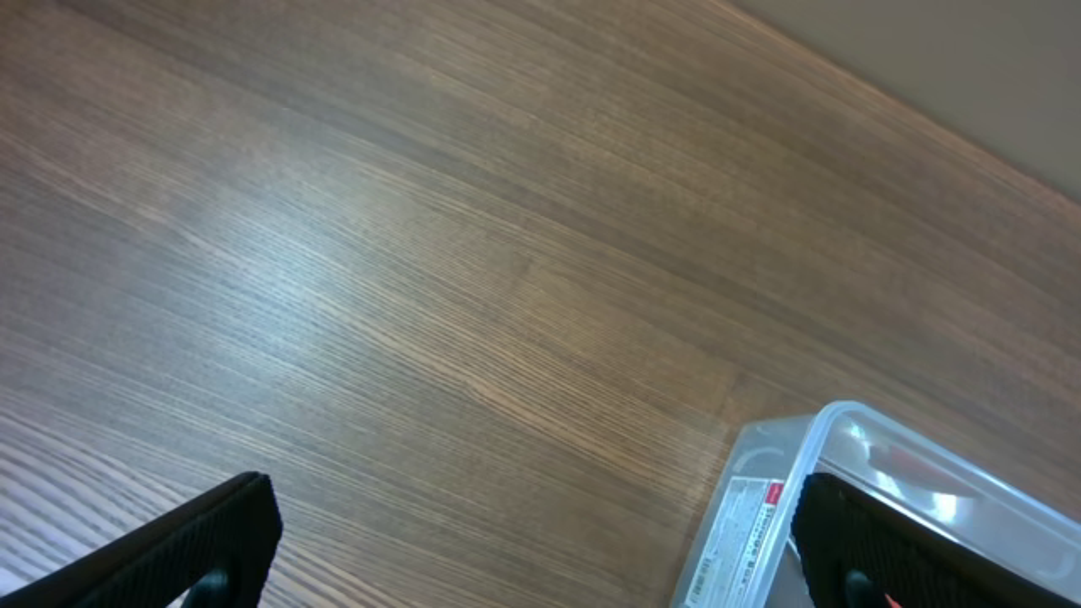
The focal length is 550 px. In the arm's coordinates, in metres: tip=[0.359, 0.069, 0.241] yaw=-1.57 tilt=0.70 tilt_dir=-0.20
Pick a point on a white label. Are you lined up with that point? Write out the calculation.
White label: pixel (727, 563)
Where the gripper would land if lowered straight down: (467, 453)
Gap right in the picture ≈ 0.142 m
Gap up in the picture ≈ -0.057 m
Picture right, in the arm's axes = (cos(yaw), sin(yaw)) = (cos(-1.57), sin(-1.57)) = (0.001, -1.000)
Picture up, in the arm's axes = (-sin(yaw), cos(yaw)) = (1.000, 0.001)
Move = gap right × picture right + gap up × picture up = 0.142 × (0.001, -1.000) + (-0.057) × (1.000, 0.001) = (-0.057, -0.142) m
Target = tip + move = (0.359, 0.069) + (-0.057, -0.142) = (0.302, -0.073) m
Distance to move = √((-0.057)² + (-0.142)²) = 0.153 m
Lined up (within 0.02 m)? 0.153 ≥ 0.02, so no
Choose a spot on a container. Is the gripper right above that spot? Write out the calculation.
Container: pixel (755, 521)
Where the gripper would land if lowered straight down: (467, 453)
Gap right in the picture ≈ 0.151 m
Gap up in the picture ≈ -0.032 m
Picture right, in the arm's axes = (cos(yaw), sin(yaw)) = (cos(-1.57), sin(-1.57)) = (0.001, -1.000)
Picture up, in the arm's axes = (-sin(yaw), cos(yaw)) = (1.000, 0.001)
Move = gap right × picture right + gap up × picture up = 0.151 × (0.001, -1.000) + (-0.032) × (1.000, 0.001) = (-0.032, -0.151) m
Target = tip + move = (0.359, 0.069) + (-0.032, -0.151) = (0.327, -0.082) m
Distance to move = √((-0.032)² + (-0.151)²) = 0.154 m
Lined up (within 0.02 m)? 0.154 ≥ 0.02, so no
